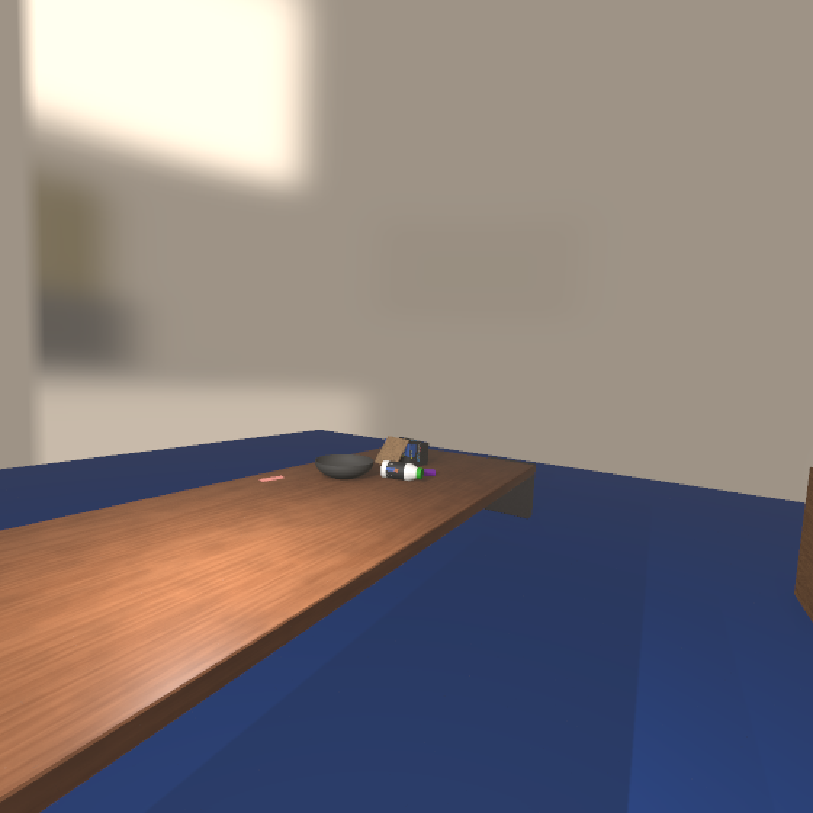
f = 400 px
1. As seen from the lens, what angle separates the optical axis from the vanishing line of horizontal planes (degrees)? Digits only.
4
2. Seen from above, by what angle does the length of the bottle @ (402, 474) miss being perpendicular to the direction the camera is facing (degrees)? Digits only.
21
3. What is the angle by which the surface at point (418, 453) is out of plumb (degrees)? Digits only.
0
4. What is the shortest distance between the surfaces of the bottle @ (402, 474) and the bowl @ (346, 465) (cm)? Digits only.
2.3
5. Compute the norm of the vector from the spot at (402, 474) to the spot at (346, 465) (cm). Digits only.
19.3
